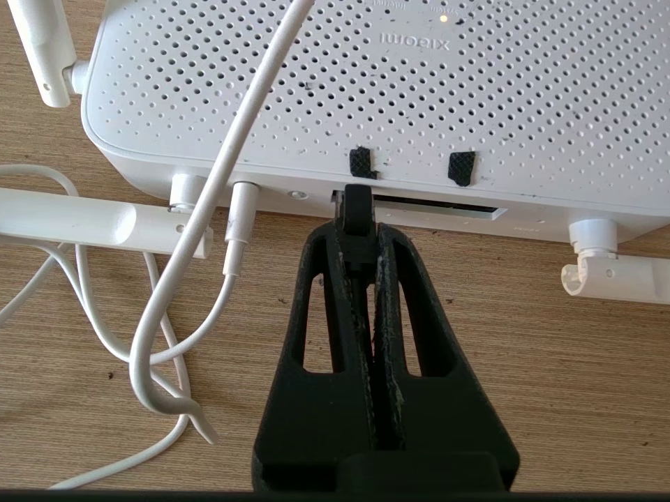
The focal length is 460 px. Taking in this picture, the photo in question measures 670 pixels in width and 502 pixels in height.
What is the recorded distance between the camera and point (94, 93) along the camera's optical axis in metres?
0.132

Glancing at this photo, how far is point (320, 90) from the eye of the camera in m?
0.137

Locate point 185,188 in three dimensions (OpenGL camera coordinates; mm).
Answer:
(-45, 19, -135)

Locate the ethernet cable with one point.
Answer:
(358, 207)

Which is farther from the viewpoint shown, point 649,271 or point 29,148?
point 29,148

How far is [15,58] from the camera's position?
6.77 inches

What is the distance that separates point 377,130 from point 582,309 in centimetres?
9.9

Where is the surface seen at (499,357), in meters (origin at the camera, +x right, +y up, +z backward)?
(0.056, -0.037, -0.157)

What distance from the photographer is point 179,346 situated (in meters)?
0.130

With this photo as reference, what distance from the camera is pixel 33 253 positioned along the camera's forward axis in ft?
0.499

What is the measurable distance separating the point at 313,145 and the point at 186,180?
0.130ft

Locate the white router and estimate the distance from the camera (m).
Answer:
(401, 90), 0.139 m

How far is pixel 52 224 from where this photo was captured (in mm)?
131

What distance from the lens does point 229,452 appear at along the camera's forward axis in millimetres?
141

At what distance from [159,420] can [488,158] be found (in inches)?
5.13

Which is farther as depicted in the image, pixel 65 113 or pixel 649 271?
pixel 65 113

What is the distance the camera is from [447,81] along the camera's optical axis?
140 millimetres

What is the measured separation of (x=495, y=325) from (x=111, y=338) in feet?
0.413
